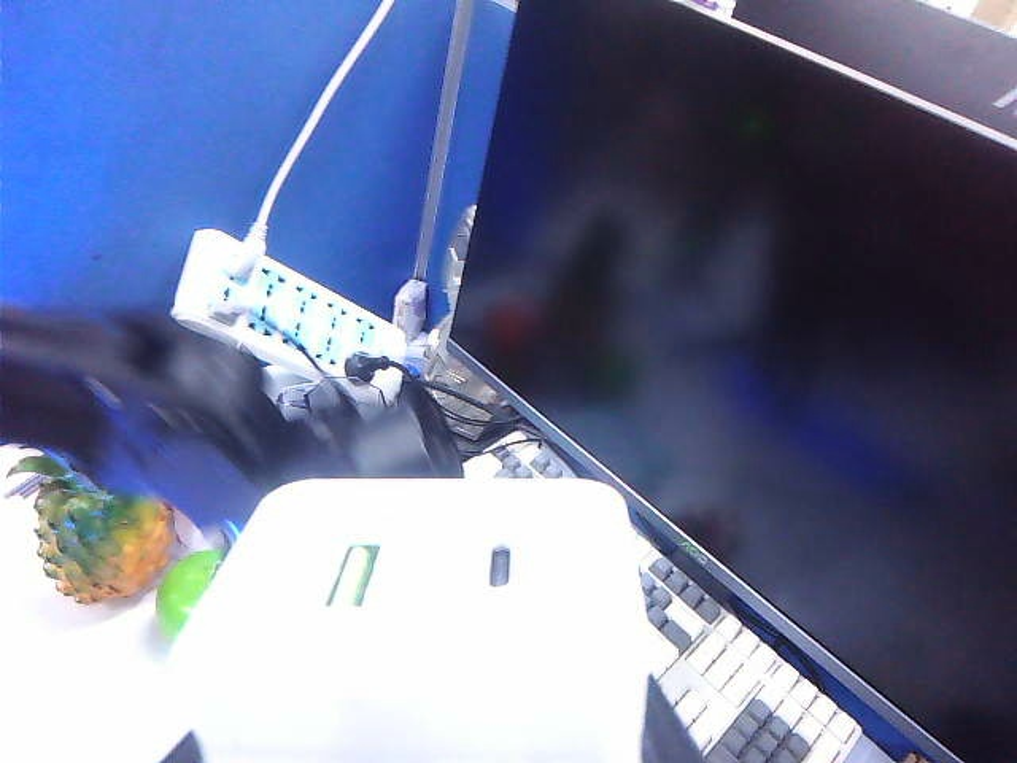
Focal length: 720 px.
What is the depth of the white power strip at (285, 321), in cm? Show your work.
Real size: about 10.4 cm
Edges: (266, 361), (307, 278)
Apparent size = sqrt((307 - 266)^2 + (361 - 278)^2) = 93 px
Depth = focal length * real size / apparent size = 720 * 10.4 / 93 = 80.5 cm
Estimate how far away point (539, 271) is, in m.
0.59
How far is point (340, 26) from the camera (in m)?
0.70
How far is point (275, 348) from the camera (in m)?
0.74
